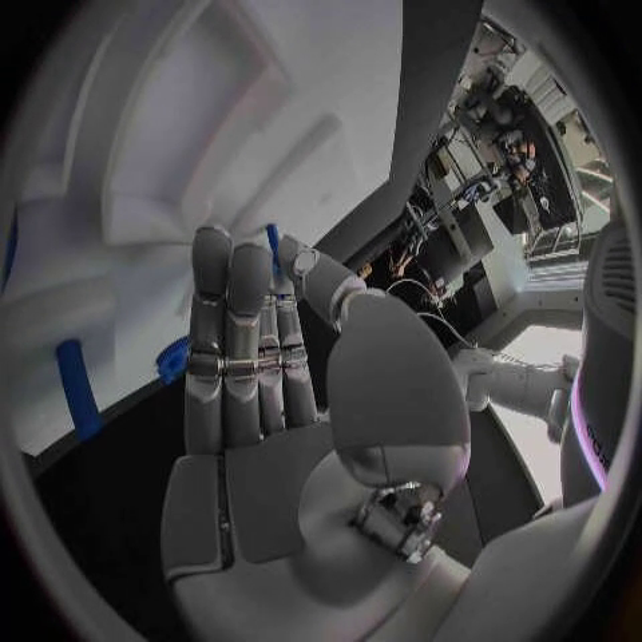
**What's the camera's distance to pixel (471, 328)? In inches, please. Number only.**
104.7

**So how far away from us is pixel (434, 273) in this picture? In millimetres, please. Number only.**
1069

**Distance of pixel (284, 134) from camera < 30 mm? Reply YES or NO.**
NO

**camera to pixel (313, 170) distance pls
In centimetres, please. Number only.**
11.4

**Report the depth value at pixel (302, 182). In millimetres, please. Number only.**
118

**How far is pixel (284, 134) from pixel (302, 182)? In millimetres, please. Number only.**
45

